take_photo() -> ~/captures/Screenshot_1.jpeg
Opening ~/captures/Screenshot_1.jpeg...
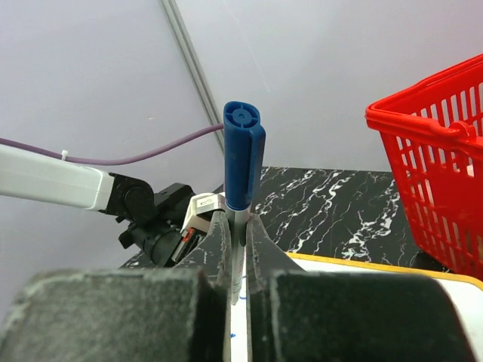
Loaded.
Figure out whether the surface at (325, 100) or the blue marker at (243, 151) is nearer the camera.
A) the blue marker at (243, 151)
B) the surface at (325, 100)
A) the blue marker at (243, 151)
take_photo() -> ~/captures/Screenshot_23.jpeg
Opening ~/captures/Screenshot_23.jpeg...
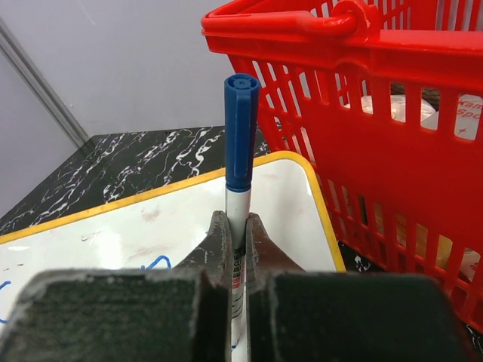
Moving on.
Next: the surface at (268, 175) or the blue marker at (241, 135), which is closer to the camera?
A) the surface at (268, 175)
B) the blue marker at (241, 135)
B) the blue marker at (241, 135)
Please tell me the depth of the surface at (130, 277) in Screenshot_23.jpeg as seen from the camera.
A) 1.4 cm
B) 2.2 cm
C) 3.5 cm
C) 3.5 cm
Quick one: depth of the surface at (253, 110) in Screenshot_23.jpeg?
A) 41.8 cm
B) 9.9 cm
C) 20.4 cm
B) 9.9 cm
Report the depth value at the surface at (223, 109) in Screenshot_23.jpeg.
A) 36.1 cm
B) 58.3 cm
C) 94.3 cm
B) 58.3 cm
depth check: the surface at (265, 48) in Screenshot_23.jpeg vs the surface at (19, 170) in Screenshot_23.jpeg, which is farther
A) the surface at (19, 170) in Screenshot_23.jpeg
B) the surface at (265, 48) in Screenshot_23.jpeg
A) the surface at (19, 170) in Screenshot_23.jpeg
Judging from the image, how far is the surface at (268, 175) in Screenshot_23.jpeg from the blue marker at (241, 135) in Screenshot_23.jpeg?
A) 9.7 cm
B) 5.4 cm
A) 9.7 cm
